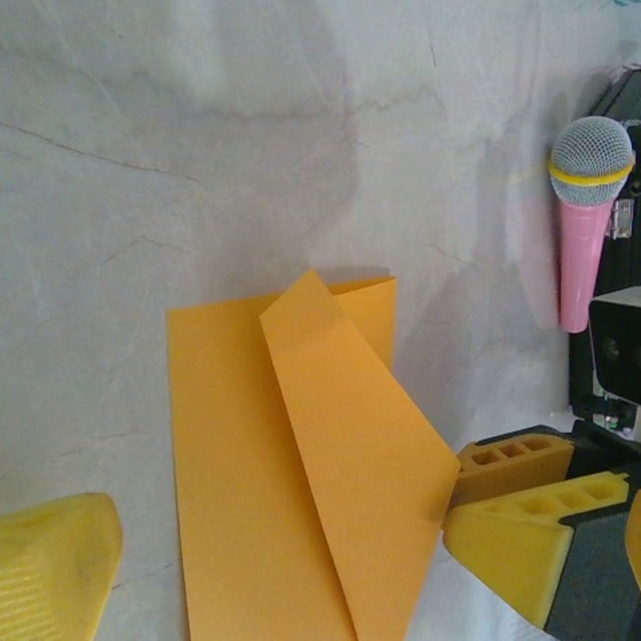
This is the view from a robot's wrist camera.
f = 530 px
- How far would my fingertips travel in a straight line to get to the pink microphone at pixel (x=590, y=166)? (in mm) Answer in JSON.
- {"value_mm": 303}
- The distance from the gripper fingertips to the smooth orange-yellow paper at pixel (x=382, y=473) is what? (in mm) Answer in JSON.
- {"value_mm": 74}
